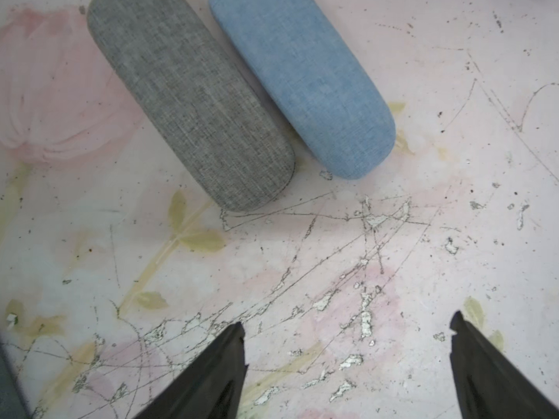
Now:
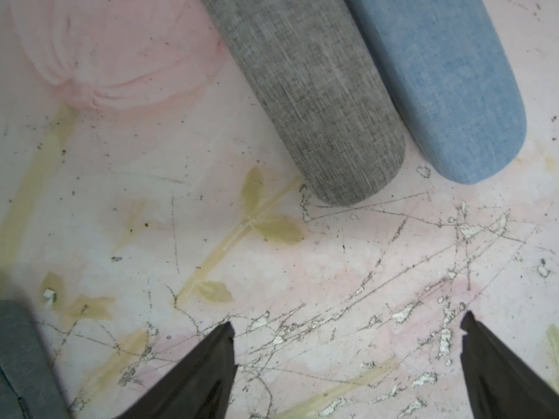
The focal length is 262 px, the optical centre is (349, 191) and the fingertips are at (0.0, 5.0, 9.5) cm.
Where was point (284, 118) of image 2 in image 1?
[181, 146]
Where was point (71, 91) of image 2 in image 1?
[25, 151]
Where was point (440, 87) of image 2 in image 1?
[307, 104]
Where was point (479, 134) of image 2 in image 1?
[347, 136]
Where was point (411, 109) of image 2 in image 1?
[292, 125]
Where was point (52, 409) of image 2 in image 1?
[13, 416]
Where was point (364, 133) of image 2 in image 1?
[248, 149]
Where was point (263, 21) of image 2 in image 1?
[156, 77]
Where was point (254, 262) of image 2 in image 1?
[184, 270]
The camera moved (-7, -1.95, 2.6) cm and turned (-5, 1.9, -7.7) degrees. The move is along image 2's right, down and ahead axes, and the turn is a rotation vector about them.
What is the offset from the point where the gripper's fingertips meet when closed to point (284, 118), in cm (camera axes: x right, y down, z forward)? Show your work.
Same point in image 1: (181, 146)
Lens distortion: small
With the camera's turn undone = (181, 146) rotated by (5, -1.9, 7.7) degrees = (174, 97)
Shift in x = 174 - 284 = -110 px
Pixels from centre = 174 - 349 = -175 px
Depth = (focal length · move right - pixels from centre · move ahead) / shift = (262 · (-7) - (-175) · 2.6) / (-110) = (-1834 - (-455)) / (-110) = -1379 / (-110) = 12.5 cm
Right of the camera ≈ -3.1 cm
Down from the camera ≈ -3.3 cm
Offset = (right, down, depth) - fingertips = (-3.1, -3.3, 12.5) - (0.0, 5.0, 9.5) = (-3.1, -8.3, 3.0) cm
If I closed now, would that point be between the fingertips? no
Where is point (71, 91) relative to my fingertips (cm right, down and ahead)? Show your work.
Same point in image 1: (25, 151)
Lens distortion: small
With the camera's turn undone = (25, 151) rotated by (5, -1.9, 7.7) degrees = (4, 78)
Shift in x = 4 - 71 = -67 px
Pixels from centre = 4 - 349 = -345 px
Depth = (focal length · move right - pixels from centre · move ahead) / shift = (262 · (-7) - (-345) · 2.6) / (-67) = (-1834 - (-897)) / (-67) = -937 / (-67) = 14.0 cm
Right of the camera ≈ -14.9 cm
Down from the camera ≈ -5.0 cm
Offset = (right, down, depth) - fingertips = (-14.9, -5.0, 14.0) - (0.0, 5.0, 9.5) = (-14.9, -10.0, 4.5) cm
If I closed now, would that point be between the fingertips? no
